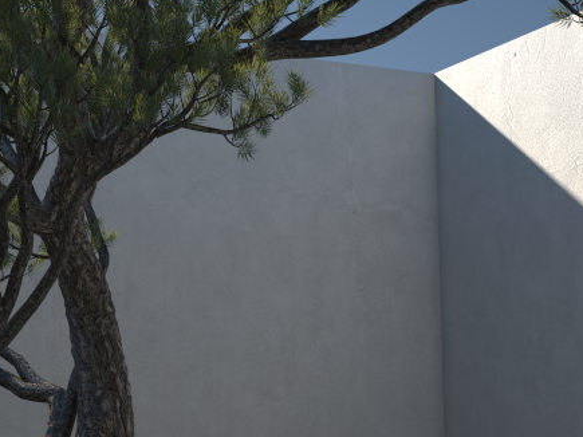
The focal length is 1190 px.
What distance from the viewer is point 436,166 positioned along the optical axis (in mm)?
6961

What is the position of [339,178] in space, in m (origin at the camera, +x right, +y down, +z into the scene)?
(0.26, -0.21, 6.62)

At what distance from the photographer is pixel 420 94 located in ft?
22.9

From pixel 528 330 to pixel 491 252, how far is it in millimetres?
517

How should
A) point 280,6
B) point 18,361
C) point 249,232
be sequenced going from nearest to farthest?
point 280,6
point 18,361
point 249,232

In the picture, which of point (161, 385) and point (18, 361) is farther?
point (161, 385)

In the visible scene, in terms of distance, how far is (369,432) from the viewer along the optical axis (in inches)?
255

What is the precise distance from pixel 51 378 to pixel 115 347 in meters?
2.99

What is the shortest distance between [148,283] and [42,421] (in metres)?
0.89

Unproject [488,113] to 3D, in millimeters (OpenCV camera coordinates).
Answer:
(1057, -560, 6583)

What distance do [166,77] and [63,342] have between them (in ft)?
12.7

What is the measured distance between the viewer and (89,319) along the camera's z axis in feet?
9.12

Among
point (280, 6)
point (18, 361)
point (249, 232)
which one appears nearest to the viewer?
point (280, 6)

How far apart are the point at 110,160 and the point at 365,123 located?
4.69 metres

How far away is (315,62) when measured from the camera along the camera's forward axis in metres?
6.66

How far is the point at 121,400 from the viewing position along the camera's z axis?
2736mm

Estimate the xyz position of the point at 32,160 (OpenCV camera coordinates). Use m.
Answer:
(-0.49, -0.11, 2.23)

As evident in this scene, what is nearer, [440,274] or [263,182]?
[263,182]

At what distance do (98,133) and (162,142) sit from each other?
2985 mm

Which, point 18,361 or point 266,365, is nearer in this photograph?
point 18,361

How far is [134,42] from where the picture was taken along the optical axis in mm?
2135

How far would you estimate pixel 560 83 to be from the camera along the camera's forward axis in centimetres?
611

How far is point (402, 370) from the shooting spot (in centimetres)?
665
